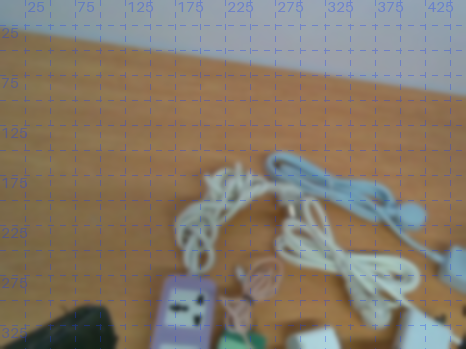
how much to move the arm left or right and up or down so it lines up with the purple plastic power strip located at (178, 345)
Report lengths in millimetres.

92 mm left, 178 mm down

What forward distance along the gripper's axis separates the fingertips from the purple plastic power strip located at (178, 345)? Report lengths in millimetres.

roughly 154 mm

